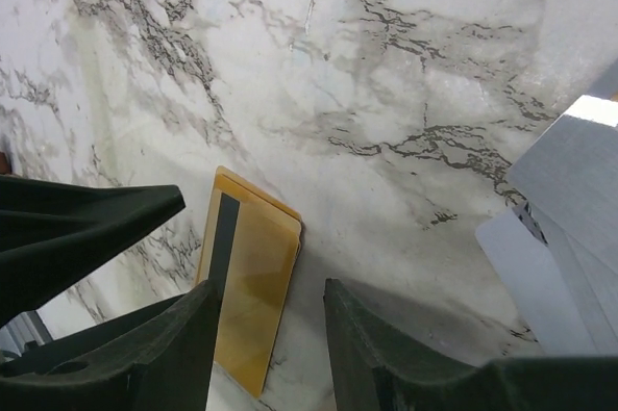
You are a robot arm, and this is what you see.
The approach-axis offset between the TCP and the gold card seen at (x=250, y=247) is 3.0 centimetres.
